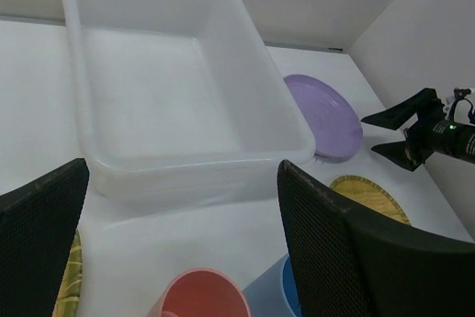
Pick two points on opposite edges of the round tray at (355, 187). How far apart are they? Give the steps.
Physical size ≈ 13.6 cm
Edge pixels: (337, 178), (403, 211)
Apparent size = √((403 - 337)² + (211 - 178)²) = 74 px
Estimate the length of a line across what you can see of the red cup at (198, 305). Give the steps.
Physical size ≈ 8.5 cm
Edge pixels: (154, 305), (247, 305)
Apparent size = 247 - 154 = 93 px
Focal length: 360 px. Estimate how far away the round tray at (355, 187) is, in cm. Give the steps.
Depth = focal length × physical size / apparent size = 360 × 13.6 / 74 = 66.2 cm
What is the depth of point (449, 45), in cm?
74.6
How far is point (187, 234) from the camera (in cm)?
48.2
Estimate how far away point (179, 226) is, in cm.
48.5
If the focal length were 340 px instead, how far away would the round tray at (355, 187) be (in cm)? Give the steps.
Depth = focal length × physical size / apparent size = 340 × 13.6 / 74 = 62.5 cm
